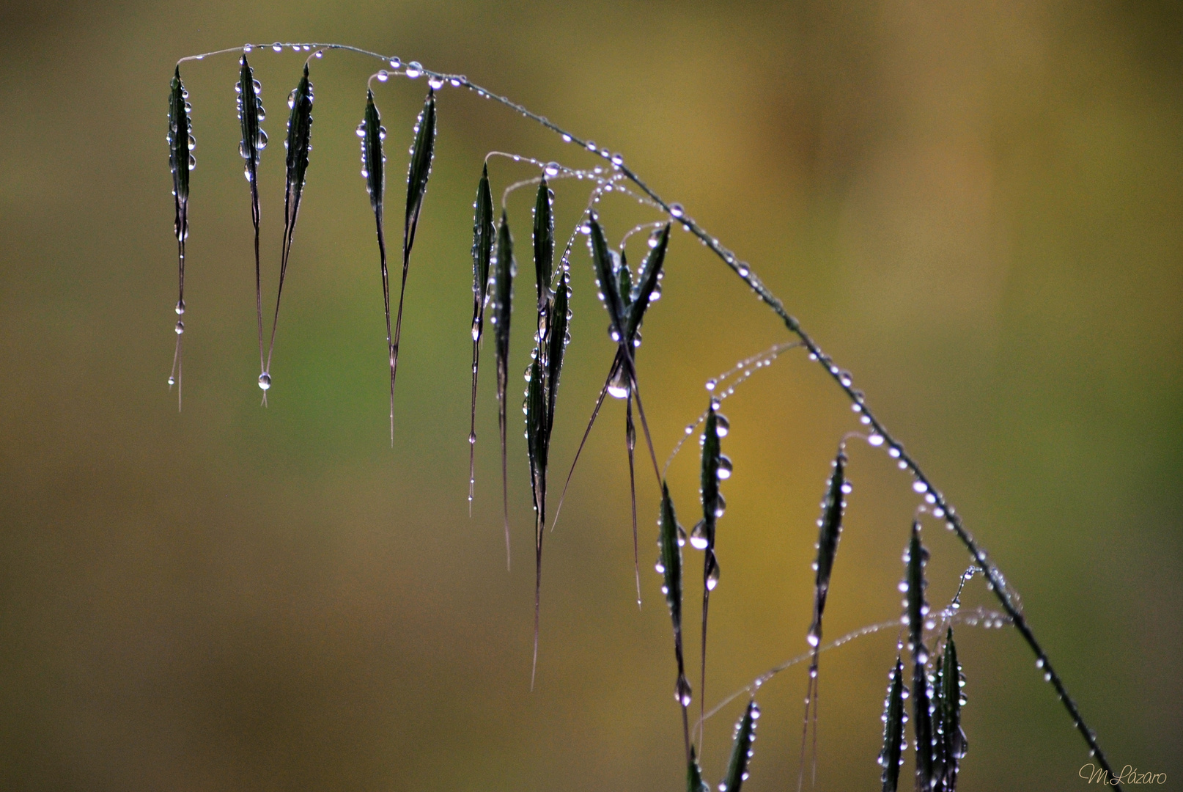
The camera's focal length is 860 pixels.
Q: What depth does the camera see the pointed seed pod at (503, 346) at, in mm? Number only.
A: 60
